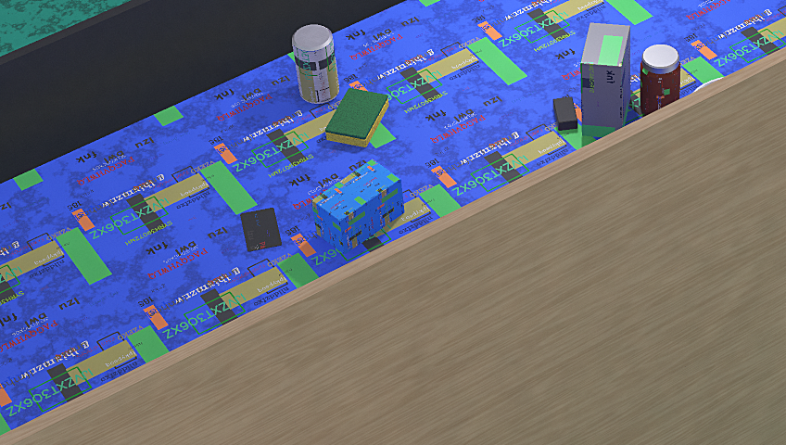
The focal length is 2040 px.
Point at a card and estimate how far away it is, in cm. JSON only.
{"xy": [260, 229], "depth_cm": 316.9}
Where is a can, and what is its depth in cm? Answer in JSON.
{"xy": [315, 64], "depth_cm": 330.1}
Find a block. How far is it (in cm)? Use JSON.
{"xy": [564, 113], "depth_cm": 327.3}
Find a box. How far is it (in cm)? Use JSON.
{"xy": [605, 79], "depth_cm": 316.5}
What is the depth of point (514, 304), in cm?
268.9
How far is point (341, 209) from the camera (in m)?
3.082
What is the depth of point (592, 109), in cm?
321.6
